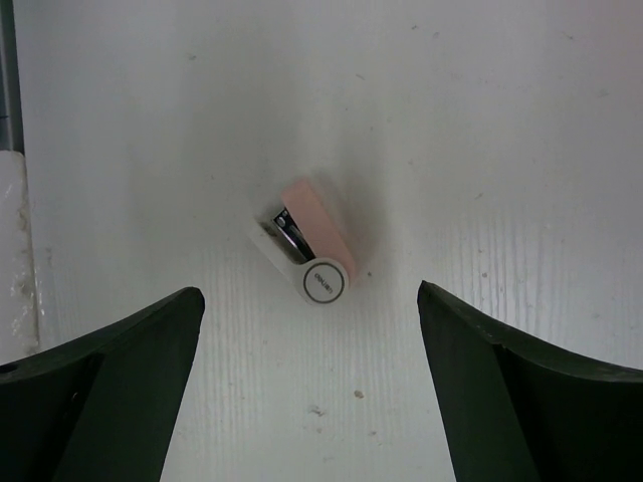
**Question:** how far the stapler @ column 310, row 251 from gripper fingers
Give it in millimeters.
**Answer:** 63 mm

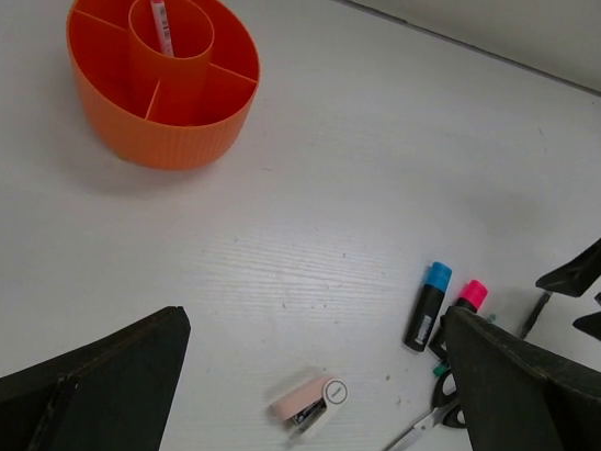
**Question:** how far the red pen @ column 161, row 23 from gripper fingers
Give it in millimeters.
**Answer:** 307 mm

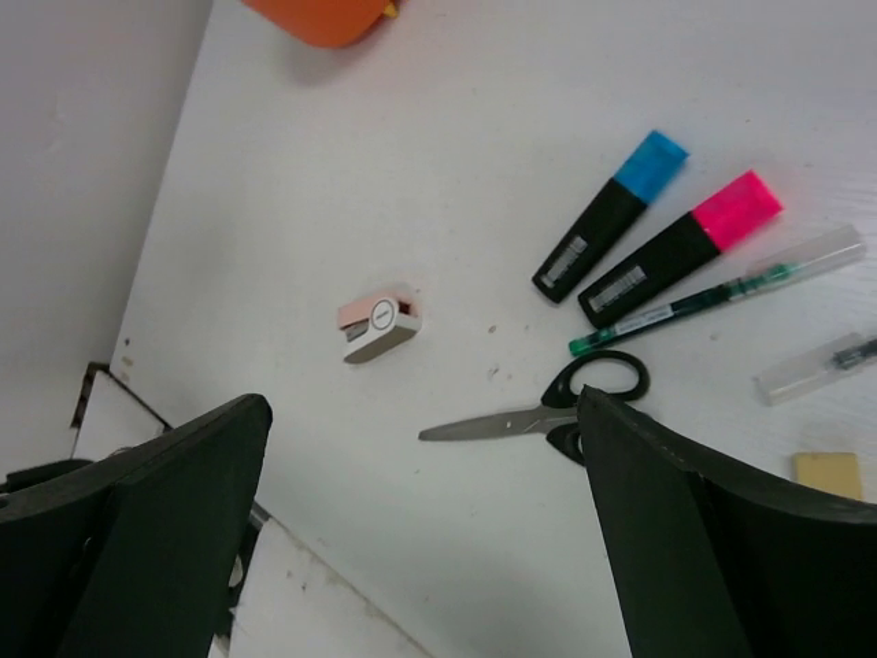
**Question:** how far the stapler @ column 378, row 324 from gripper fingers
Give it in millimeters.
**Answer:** 223 mm

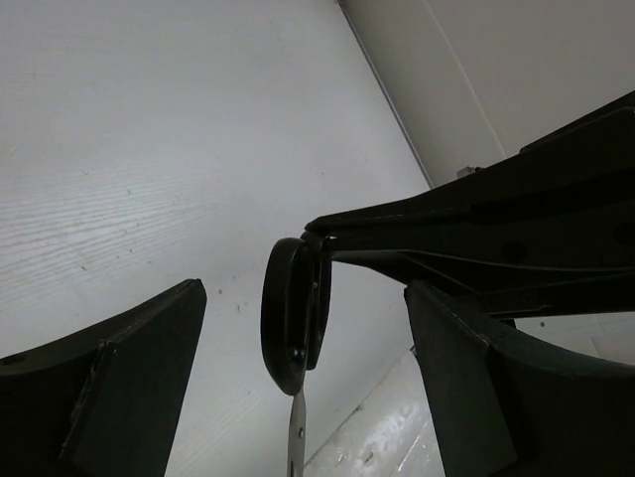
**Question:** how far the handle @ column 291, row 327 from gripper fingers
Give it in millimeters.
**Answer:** 21 mm

